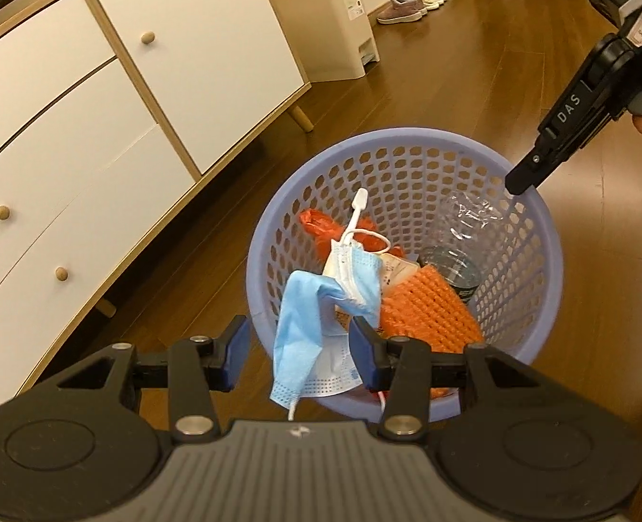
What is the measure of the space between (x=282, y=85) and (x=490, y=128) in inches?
18.60

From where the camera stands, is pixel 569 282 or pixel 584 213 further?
pixel 584 213

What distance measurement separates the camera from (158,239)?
806 mm

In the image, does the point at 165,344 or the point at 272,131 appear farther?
the point at 272,131

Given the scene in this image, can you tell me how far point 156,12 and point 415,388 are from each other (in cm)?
67.6

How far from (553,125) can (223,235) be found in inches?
25.33

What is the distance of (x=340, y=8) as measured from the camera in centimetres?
86.3

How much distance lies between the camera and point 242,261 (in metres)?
0.65

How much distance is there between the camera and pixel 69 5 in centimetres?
33.9

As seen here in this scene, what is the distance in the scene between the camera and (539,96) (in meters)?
0.68

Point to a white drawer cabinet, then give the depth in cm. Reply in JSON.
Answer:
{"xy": [51, 134], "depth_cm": 40.0}

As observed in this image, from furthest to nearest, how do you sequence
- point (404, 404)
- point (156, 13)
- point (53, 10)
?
point (156, 13)
point (53, 10)
point (404, 404)

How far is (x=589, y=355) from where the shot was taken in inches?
12.82

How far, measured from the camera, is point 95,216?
1.631 ft

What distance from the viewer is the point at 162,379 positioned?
89mm

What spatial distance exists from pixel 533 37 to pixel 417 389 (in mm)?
1374

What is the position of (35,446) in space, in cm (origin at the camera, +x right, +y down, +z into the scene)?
(-5.1, 3.5, 4.2)

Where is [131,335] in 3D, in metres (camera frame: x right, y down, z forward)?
(-0.364, 0.150, 0.614)
